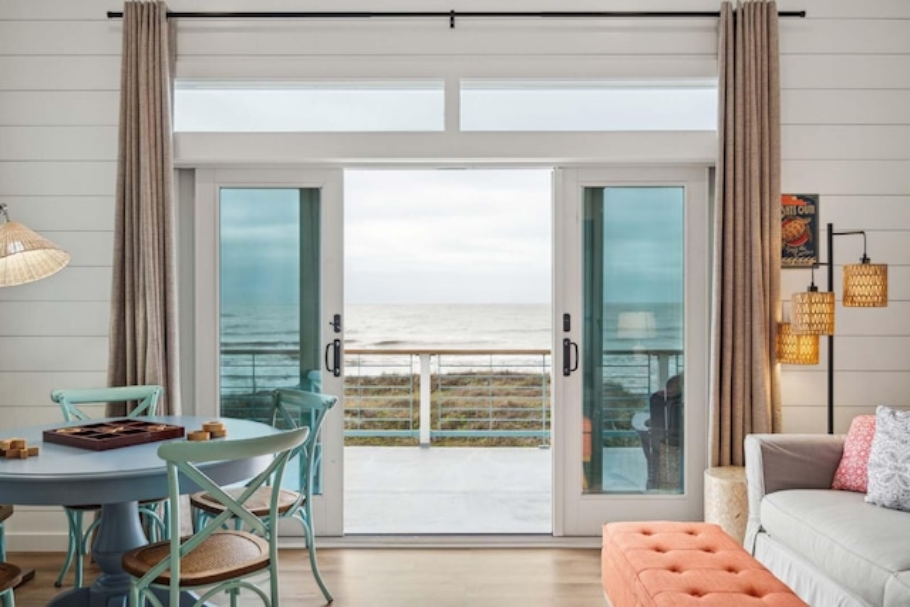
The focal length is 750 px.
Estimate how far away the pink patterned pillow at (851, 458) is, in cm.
330.5
